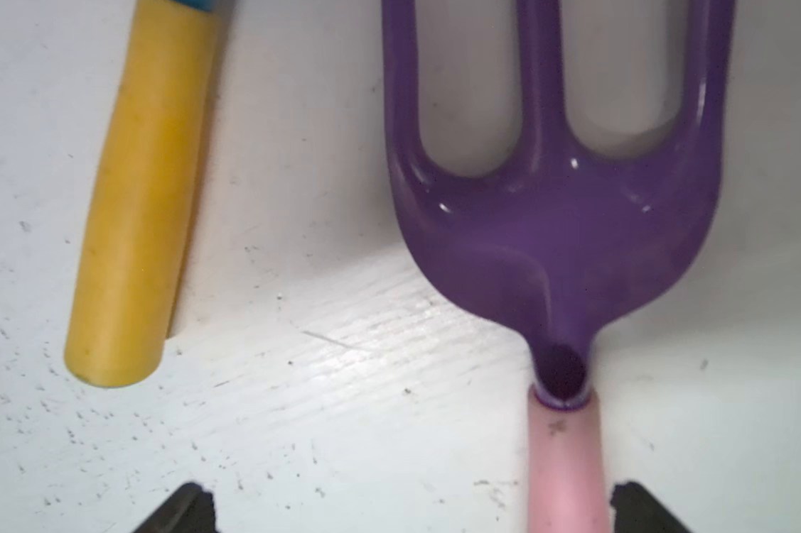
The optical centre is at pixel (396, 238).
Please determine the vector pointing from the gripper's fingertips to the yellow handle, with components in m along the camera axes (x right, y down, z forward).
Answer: (-0.060, -0.067, 0.017)
